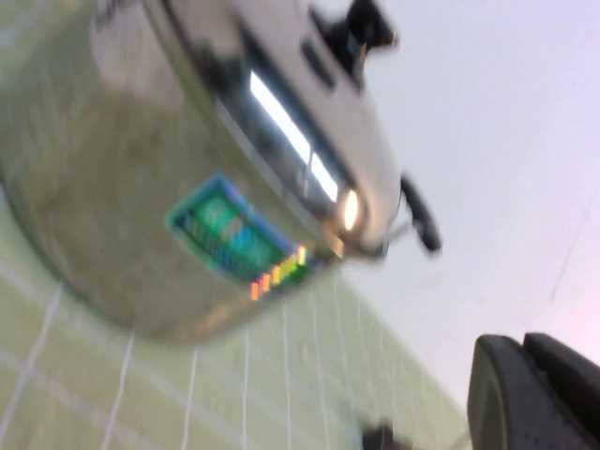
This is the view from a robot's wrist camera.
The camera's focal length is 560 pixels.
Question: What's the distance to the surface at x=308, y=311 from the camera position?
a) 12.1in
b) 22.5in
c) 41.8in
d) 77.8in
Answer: b

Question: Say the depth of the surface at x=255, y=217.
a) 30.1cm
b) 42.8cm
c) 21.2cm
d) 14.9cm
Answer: a

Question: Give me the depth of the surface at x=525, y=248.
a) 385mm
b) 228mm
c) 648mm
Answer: c

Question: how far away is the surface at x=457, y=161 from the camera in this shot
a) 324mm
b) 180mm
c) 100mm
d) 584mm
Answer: d

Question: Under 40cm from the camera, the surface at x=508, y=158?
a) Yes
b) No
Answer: b

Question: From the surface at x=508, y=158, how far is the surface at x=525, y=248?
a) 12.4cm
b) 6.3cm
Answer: a

